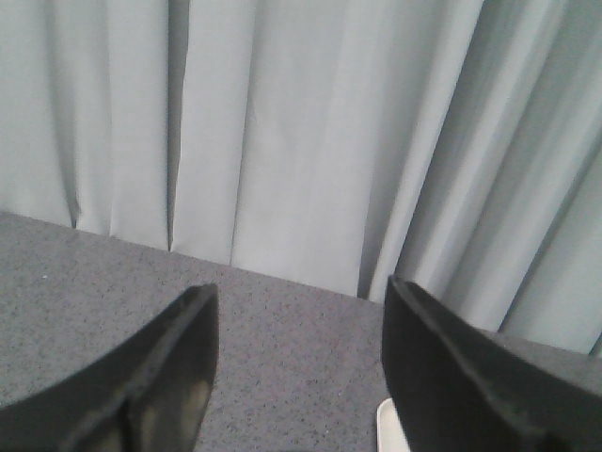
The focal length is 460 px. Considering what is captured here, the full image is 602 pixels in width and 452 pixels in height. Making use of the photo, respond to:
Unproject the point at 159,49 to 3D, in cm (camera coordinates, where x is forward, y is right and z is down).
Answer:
(55.2, -16.9, -18.5)

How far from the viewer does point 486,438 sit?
7.0 centimetres

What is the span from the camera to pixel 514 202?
0.627m

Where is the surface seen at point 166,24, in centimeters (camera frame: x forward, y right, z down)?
(54.3, -15.9, -21.1)

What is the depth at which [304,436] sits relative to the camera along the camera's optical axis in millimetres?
445

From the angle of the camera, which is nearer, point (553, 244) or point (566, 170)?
point (566, 170)

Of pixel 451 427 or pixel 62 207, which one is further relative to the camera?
pixel 62 207

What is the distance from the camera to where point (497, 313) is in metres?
0.679

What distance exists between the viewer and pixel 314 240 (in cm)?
64.6

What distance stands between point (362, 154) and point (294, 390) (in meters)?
0.290

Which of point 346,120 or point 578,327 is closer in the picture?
point 346,120

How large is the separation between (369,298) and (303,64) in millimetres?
352

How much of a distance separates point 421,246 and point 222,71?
36.6cm

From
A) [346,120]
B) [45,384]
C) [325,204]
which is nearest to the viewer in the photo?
[45,384]

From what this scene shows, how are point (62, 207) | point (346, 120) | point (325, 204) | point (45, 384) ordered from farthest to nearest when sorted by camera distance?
point (62, 207) → point (325, 204) → point (346, 120) → point (45, 384)

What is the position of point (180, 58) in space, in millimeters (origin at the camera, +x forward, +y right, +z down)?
(565, -148, -178)

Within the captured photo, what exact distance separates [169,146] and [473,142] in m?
0.395

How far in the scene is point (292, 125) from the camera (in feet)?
1.958

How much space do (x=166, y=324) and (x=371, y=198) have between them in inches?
21.98

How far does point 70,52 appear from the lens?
0.576m

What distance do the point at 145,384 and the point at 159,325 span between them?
0.065ft

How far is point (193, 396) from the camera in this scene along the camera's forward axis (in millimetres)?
94

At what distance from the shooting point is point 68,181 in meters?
0.648
